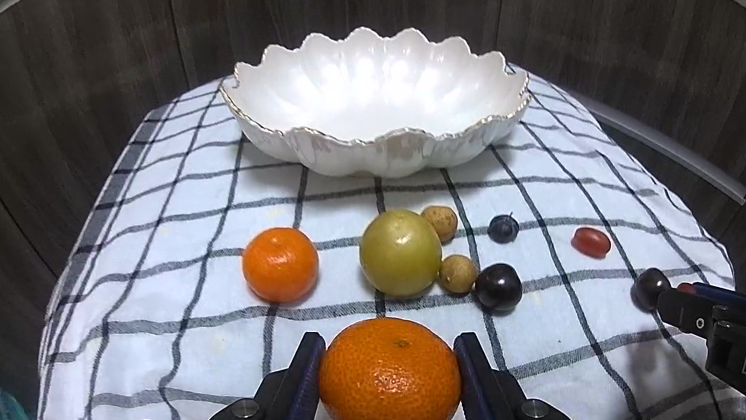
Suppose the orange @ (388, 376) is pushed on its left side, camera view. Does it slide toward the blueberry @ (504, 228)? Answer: yes
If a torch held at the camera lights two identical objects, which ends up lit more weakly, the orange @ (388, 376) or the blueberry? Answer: the blueberry
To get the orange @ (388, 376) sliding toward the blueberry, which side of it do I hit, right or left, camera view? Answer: left
